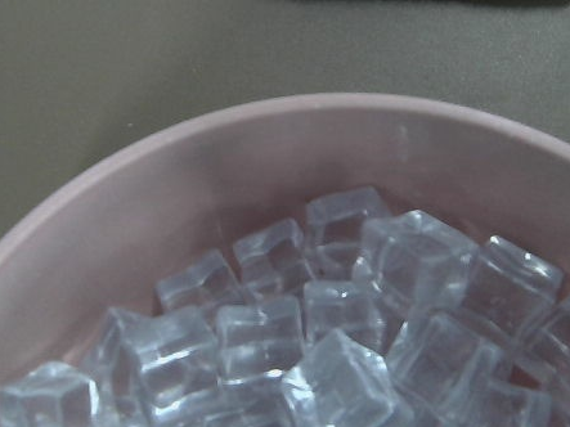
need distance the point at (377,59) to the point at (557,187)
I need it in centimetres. 11.6 cm
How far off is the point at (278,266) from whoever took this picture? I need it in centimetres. 18.1 cm
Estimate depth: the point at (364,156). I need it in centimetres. 15.2 cm
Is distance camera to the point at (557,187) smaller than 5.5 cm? no
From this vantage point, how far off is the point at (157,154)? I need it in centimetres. 13.5 cm
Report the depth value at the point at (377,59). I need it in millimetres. 234 mm
